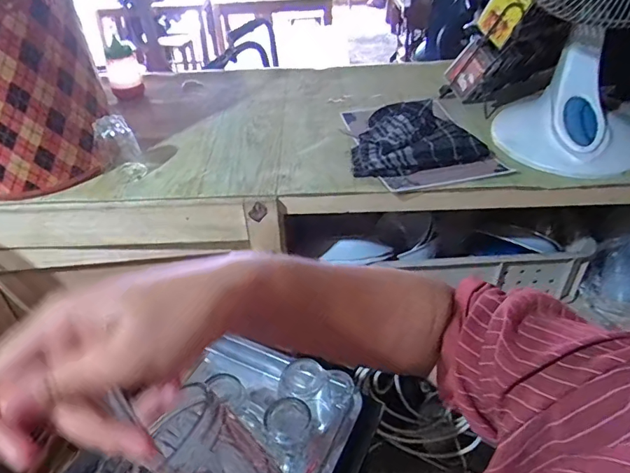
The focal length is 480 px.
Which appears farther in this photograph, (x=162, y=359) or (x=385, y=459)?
(x=385, y=459)

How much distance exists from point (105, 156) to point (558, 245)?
88.0 centimetres

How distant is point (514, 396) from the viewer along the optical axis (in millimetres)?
320

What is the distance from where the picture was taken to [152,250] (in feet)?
2.67

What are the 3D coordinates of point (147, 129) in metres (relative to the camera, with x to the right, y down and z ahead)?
(-0.364, -0.233, 1.037)

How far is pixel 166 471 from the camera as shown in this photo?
0.23 metres

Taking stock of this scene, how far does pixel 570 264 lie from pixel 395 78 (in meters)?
0.53

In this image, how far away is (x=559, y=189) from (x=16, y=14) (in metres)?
0.83

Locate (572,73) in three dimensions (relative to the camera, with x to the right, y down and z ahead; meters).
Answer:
(0.491, -0.311, 0.909)

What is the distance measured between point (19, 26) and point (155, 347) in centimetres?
63.2

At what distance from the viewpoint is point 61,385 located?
8.33 inches

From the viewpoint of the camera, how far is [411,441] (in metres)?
1.14

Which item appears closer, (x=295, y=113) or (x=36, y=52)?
(x=36, y=52)

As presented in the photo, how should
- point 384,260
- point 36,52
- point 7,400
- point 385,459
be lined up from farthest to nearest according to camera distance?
point 385,459 > point 384,260 > point 36,52 > point 7,400

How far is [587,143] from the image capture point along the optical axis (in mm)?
785

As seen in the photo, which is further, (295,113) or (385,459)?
(385,459)

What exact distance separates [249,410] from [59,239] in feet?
1.41

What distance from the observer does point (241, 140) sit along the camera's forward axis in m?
0.90

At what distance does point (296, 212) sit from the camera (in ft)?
2.55

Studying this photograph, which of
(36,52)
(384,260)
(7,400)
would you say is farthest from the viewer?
(384,260)

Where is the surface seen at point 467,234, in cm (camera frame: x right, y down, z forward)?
(32.2, -0.5, 101.2)

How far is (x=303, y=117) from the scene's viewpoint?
999 mm

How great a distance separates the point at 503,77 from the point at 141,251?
0.79 meters
